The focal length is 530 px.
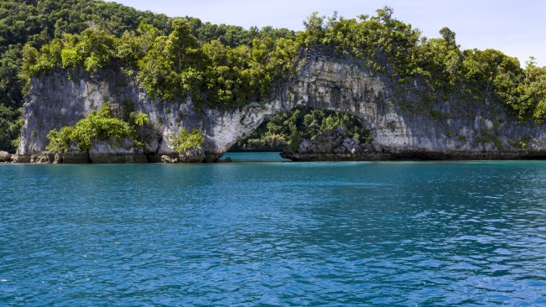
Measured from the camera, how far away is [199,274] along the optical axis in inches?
611

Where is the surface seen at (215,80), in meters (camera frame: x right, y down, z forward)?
(-7.77, -9.86, 70.94)

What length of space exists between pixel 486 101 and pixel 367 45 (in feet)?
64.6

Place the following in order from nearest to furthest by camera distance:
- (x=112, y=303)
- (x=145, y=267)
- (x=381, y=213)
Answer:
(x=112, y=303) → (x=145, y=267) → (x=381, y=213)

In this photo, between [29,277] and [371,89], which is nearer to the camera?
[29,277]

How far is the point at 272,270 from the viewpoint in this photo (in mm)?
15905

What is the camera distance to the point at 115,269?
16.1 m

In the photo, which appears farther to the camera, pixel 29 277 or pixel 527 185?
pixel 527 185

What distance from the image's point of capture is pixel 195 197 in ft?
108

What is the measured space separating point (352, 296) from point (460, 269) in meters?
4.29

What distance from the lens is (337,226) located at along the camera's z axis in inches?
904

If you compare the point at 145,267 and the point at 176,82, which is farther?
the point at 176,82

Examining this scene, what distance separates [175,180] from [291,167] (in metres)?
21.2

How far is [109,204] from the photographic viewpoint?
30001 mm

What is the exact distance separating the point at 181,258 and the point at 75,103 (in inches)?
2430

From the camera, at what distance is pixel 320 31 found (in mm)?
72898

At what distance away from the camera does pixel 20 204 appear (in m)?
29.9

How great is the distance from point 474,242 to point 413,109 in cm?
5860

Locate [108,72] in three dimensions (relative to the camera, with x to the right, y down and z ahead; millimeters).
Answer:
(-22668, -11162, 72896)

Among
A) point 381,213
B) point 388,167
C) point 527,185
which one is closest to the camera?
point 381,213

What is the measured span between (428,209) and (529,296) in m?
14.4

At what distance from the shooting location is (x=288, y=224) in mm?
23650

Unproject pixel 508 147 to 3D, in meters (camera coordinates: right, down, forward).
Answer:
(34.23, -0.91, 76.50)
